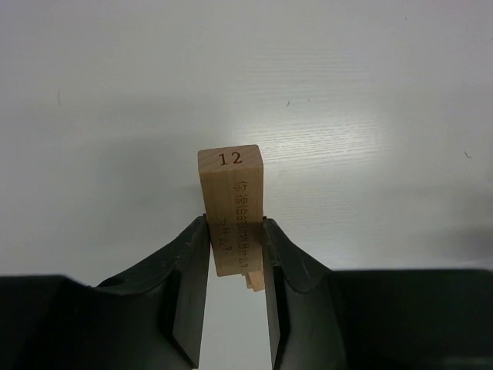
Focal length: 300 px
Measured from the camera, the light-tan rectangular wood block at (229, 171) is 12 cm away.
